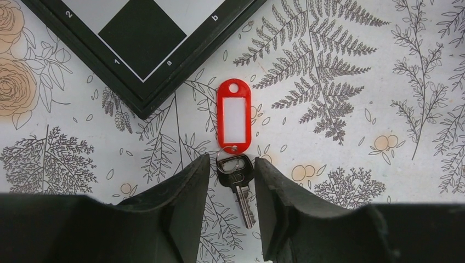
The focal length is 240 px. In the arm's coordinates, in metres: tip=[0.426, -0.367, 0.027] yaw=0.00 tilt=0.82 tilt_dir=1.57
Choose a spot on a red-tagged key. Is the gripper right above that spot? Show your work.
Red-tagged key: pixel (234, 94)
Where the gripper would land: (230, 161)
Gap right in the picture ≈ 0.003 m
Gap up in the picture ≈ 0.044 m
Picture right, in the arm's axes = (cos(yaw), sin(yaw)) = (cos(0.00), sin(0.00)) = (1.000, 0.000)
Picture up, in the arm's axes = (-sin(yaw), cos(yaw)) = (0.000, 1.000)
Move = gap right × picture right + gap up × picture up = 0.003 × (1.000, 0.000) + 0.044 × (0.000, 1.000) = (0.003, 0.044) m
New position = tip + move = (0.426, -0.367) + (0.003, 0.044) = (0.429, -0.323) m
Distance to move = √(0.003² + 0.044²) = 0.044 m
Lined up (within 0.02 m)? 0.044 ≥ 0.02, so no
